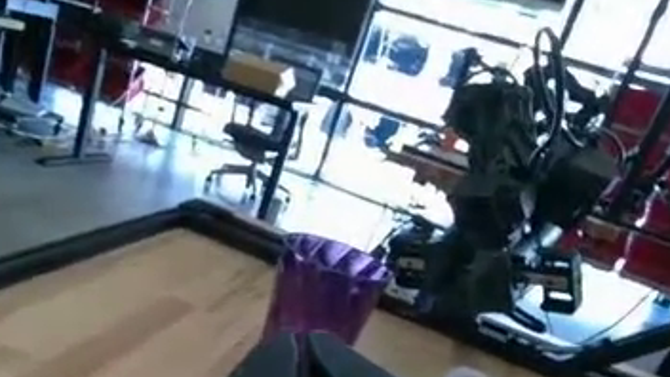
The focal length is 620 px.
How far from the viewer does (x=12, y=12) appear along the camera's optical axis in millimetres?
2932

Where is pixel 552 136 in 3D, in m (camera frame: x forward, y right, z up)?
(0.618, 0.201, 0.047)

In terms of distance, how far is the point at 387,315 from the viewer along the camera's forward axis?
0.696 metres

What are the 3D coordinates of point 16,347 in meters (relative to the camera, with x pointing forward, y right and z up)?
(0.394, -0.222, -0.110)

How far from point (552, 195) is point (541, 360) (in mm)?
205

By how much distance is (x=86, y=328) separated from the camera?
451 millimetres

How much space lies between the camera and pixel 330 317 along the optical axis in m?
0.472

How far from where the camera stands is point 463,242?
1.952 ft

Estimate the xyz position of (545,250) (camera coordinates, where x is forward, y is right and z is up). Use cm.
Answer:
(57.3, 18.4, -5.7)

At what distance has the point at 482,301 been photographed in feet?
1.927

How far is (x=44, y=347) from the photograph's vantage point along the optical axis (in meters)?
0.409

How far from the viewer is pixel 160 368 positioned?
1.425ft

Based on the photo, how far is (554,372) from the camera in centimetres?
68.8
